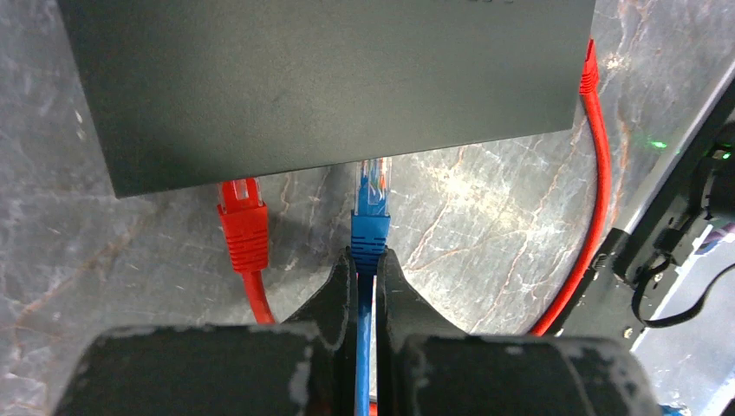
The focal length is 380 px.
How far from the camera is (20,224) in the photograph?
3.93 inches

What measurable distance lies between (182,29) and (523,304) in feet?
0.717

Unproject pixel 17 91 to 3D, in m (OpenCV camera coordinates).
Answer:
(-0.087, -0.029, 0.091)

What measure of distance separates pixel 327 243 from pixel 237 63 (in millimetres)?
79

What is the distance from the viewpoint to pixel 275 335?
33mm

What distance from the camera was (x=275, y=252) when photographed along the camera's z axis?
137mm

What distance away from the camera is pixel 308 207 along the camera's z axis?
13.8 cm

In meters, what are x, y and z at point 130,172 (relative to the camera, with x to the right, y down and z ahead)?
(-0.054, -0.008, 0.083)

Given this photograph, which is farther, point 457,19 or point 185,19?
point 457,19

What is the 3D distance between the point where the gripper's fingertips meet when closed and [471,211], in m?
0.058

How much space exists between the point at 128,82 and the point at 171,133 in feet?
0.041

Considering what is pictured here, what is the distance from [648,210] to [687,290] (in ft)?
0.481

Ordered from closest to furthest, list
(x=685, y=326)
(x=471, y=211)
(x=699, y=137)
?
1. (x=471, y=211)
2. (x=699, y=137)
3. (x=685, y=326)

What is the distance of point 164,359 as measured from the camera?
0.032m

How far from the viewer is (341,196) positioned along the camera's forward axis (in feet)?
0.467

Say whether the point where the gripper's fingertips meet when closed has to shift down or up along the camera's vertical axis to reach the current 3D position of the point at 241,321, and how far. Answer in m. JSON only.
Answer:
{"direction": "down", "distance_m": 0.024}

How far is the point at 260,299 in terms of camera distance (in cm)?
13.1

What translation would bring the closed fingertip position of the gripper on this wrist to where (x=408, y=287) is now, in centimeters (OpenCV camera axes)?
(1.2, 0.3, -4.7)

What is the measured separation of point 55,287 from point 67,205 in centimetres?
2.6

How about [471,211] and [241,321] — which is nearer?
[241,321]

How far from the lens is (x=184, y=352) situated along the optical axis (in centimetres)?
3.2

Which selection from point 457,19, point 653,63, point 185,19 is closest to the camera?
point 185,19

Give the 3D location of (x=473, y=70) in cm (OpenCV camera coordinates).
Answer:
(3.0, -4.2, 11.3)

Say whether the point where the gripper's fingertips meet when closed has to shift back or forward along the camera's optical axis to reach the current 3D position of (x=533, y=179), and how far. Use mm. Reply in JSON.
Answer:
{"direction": "forward", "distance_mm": 41}

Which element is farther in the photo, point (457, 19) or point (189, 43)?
point (457, 19)

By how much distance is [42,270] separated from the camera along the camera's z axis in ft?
0.346
